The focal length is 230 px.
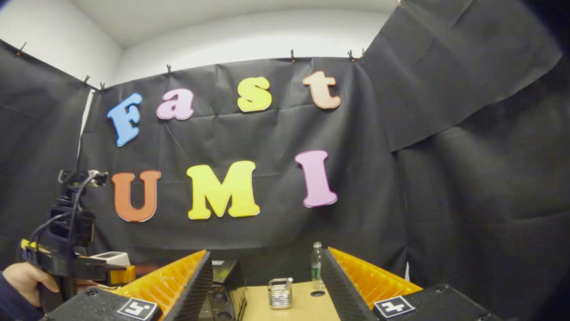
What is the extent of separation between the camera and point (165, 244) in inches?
36.00

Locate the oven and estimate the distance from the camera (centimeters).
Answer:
(223, 300), 43.0 centimeters

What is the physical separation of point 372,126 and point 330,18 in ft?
6.599

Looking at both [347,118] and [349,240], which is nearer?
[349,240]

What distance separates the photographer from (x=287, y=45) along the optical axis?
1.898m

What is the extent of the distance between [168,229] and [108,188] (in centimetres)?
50.5

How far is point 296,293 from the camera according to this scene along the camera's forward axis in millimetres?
690

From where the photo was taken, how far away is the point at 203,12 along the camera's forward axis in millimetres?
2066

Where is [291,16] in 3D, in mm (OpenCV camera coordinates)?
(131, -2003, 2159)

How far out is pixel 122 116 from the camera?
1.179 m

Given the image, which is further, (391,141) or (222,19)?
(222,19)

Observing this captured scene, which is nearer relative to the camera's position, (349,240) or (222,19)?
(349,240)

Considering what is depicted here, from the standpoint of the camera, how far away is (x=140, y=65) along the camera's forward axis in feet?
6.498

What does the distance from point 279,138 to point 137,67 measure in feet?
7.250

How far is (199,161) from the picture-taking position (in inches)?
43.61

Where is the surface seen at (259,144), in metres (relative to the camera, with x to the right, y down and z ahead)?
(-0.135, -0.096, 1.174)

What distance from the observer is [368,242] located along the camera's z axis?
927 mm

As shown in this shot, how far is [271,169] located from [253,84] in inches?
25.01
